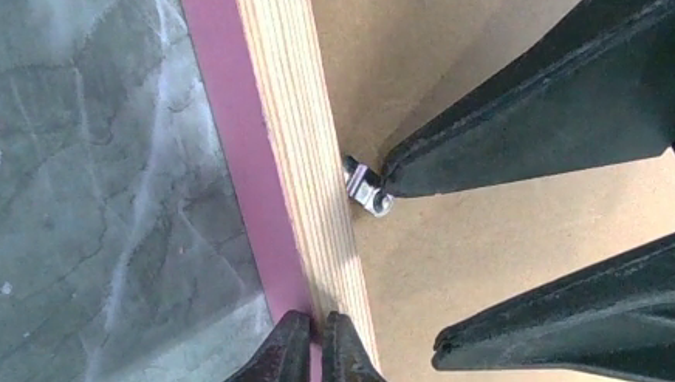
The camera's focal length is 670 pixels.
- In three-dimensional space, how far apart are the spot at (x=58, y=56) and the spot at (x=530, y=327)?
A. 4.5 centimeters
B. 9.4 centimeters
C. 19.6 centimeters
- B
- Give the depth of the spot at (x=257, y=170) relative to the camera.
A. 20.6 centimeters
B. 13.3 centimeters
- B
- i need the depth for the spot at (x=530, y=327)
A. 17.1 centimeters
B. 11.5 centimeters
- B
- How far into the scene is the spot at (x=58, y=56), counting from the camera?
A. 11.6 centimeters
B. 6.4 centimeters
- A
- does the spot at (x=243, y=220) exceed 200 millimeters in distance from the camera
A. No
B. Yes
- A
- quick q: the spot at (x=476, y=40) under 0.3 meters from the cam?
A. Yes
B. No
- A
